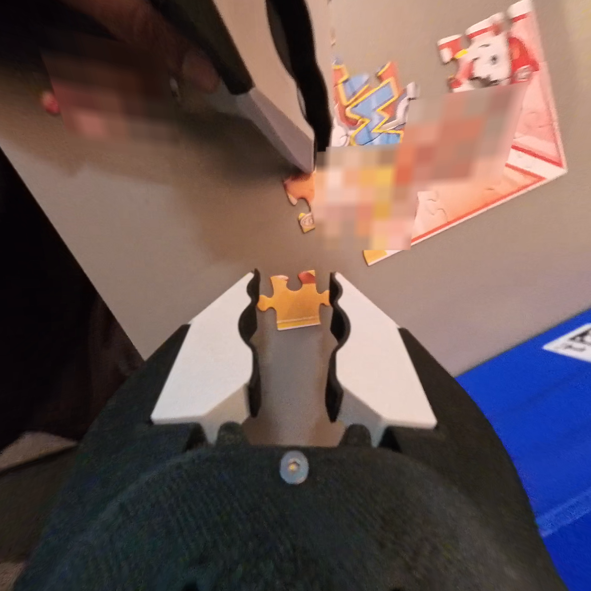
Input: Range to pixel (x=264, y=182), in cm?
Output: 16.8
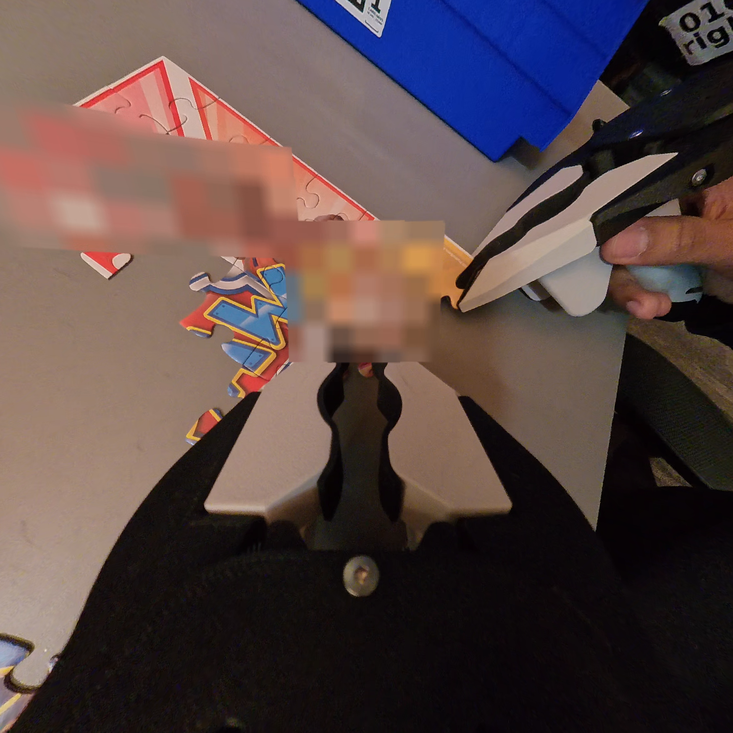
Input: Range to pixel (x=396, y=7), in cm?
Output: 18.5
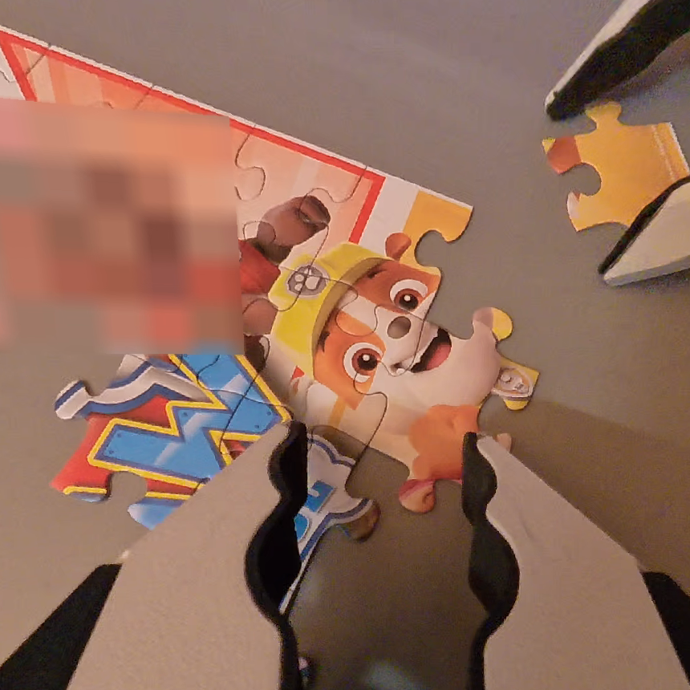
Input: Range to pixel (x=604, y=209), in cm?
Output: 19.4
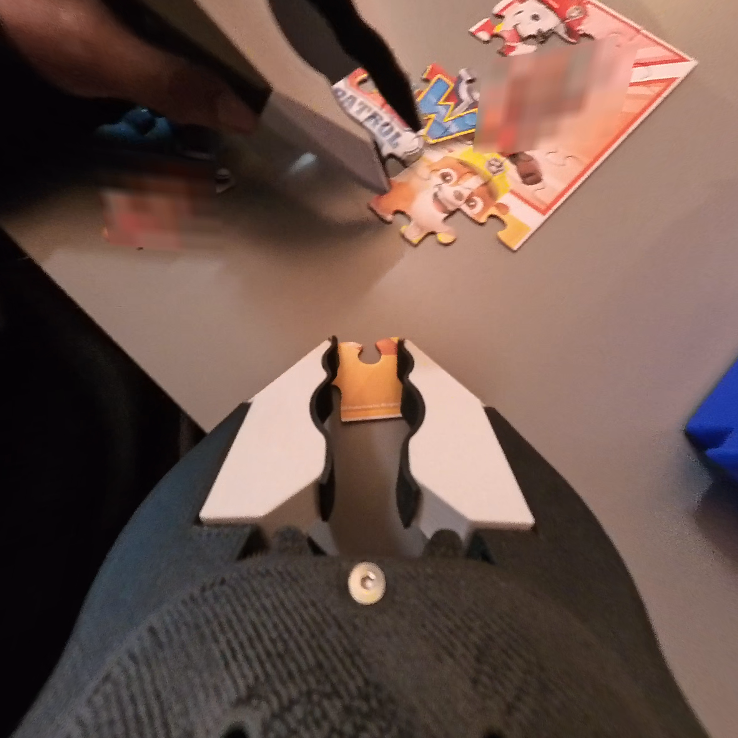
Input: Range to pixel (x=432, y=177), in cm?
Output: 17.6
